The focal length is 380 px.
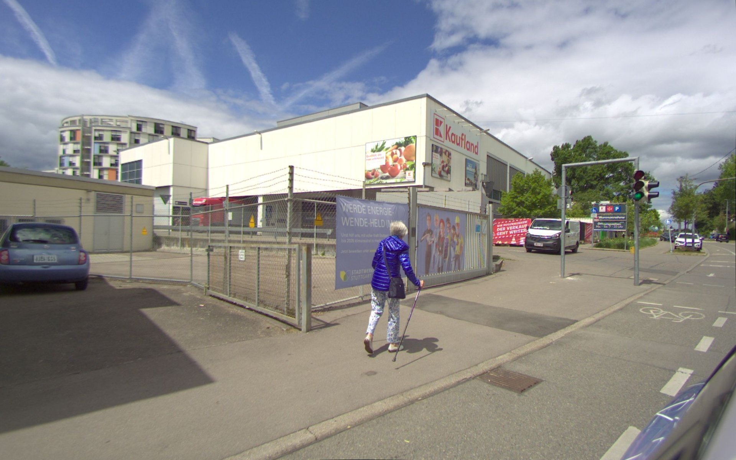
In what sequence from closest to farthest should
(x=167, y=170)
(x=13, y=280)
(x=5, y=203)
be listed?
(x=13, y=280) → (x=5, y=203) → (x=167, y=170)

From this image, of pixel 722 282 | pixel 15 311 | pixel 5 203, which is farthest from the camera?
pixel 5 203

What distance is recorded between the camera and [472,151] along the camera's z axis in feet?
122

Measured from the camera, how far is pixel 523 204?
3480 centimetres

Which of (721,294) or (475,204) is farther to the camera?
(475,204)

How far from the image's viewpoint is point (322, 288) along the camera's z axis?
9197 millimetres

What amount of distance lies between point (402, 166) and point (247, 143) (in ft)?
70.9

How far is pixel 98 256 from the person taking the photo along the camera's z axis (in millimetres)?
20118

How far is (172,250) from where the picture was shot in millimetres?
24066

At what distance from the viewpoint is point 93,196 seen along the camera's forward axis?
21.8 metres

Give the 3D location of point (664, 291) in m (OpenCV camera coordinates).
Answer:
(7.69, 1.62, 9.70)

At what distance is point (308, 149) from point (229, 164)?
45.1 ft

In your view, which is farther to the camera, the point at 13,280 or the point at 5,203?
the point at 5,203

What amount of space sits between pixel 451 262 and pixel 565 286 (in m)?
3.02

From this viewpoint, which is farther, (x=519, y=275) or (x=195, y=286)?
(x=519, y=275)

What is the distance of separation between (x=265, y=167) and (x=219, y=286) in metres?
35.5

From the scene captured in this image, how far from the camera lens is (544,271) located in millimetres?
13318

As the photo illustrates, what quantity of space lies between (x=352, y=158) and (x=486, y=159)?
15179 mm

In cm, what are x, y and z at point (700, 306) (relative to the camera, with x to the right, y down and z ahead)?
(684, 158, 771)

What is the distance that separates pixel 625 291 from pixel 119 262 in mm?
19663

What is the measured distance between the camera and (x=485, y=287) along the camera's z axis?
9.80 m

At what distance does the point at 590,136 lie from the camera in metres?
65.6

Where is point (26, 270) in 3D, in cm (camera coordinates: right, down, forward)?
(-690, 87, 780)
